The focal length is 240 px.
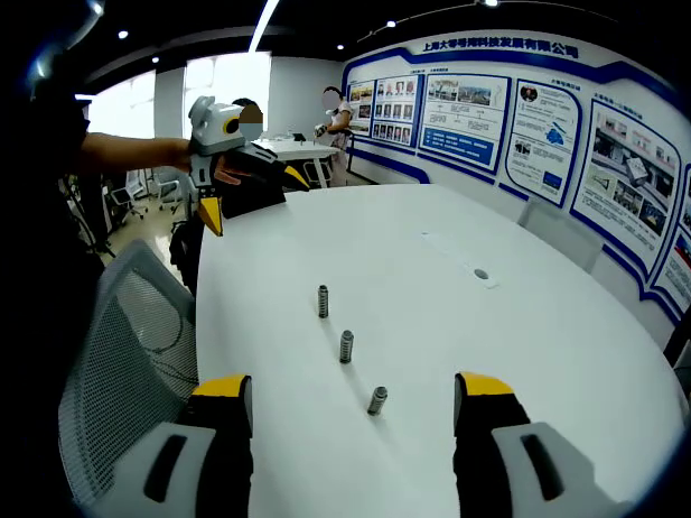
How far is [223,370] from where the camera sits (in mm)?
267

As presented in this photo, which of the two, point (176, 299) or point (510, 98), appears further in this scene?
point (510, 98)

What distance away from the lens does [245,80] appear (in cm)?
317.2

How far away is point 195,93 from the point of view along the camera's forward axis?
2872 mm

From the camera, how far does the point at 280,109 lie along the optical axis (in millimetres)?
3772

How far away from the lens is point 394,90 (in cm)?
275.9

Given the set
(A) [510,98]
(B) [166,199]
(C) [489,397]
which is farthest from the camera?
(B) [166,199]

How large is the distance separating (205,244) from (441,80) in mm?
2940

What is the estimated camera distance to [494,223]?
814 mm

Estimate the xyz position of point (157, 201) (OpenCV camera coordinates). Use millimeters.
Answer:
(-3382, -1060, 3152)

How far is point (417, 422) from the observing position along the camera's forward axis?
0.740 feet

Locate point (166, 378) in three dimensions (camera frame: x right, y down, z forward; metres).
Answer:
(-0.266, 0.171, 0.238)

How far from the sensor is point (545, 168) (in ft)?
4.44

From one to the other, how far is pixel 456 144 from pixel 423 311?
8.245 feet

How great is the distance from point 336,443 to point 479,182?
2.54 m

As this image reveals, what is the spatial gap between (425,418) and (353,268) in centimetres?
32.4

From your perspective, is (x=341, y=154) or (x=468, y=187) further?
(x=341, y=154)

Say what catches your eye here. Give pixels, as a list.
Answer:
- mesh chair (121,360)
